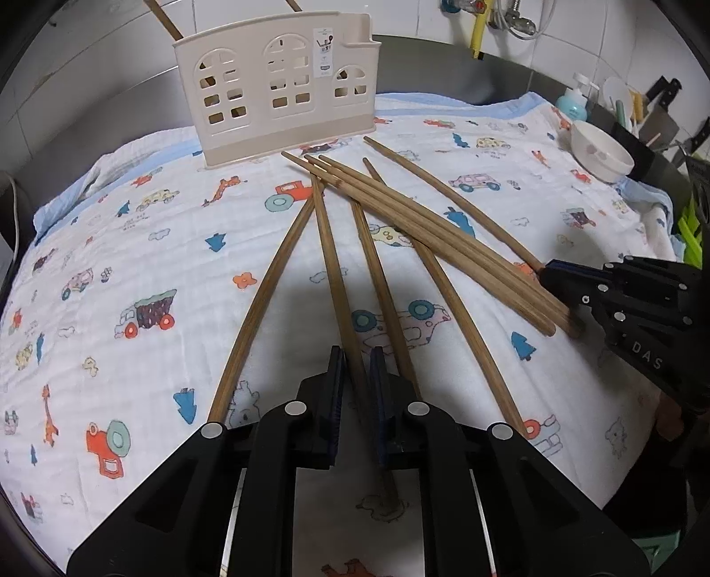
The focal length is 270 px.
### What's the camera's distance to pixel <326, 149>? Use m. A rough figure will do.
About 0.24 m from the camera.

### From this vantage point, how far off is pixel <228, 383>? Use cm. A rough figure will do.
That's 12 cm.

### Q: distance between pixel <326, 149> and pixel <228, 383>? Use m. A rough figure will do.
I get 0.22 m.

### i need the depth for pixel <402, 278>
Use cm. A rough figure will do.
I'd say 15 cm.

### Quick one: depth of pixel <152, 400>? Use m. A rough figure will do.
It's about 0.11 m away.

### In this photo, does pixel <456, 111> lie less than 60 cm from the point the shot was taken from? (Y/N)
Y

